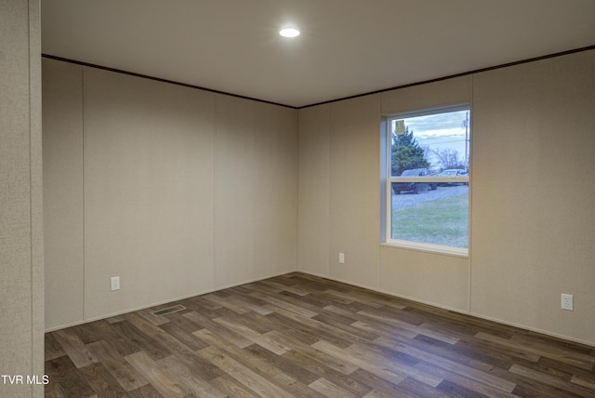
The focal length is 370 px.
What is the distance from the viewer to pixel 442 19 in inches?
96.3

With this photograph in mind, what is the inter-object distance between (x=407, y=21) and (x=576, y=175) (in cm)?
192

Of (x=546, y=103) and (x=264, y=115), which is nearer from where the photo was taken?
(x=546, y=103)

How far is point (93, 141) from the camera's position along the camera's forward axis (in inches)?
134

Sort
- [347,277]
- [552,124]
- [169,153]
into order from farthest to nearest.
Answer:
[347,277]
[169,153]
[552,124]

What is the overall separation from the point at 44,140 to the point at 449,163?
153 inches

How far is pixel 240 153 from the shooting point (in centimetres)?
462

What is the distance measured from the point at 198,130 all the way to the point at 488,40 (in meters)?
2.97

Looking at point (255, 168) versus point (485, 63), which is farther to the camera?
point (255, 168)

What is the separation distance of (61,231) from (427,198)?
3636 millimetres

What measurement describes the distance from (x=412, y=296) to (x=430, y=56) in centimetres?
250

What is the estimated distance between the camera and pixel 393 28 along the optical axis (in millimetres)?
2592

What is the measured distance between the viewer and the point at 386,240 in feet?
14.5

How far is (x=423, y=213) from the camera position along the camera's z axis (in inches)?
162

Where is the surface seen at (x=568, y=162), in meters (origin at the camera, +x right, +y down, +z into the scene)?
(2.26, -0.31, 3.05)

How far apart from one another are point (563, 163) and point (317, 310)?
2.60 metres

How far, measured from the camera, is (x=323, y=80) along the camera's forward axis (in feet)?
12.8

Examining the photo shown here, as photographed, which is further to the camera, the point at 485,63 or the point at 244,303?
the point at 244,303

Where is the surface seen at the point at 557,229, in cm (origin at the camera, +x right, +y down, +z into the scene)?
(221, 26, 311)

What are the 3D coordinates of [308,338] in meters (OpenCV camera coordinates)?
(0.09, 1.19, 3.11)

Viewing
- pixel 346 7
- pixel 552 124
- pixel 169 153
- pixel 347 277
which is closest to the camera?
pixel 346 7

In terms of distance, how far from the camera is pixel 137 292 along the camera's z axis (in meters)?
3.74

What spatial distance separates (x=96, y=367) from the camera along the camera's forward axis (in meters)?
2.61
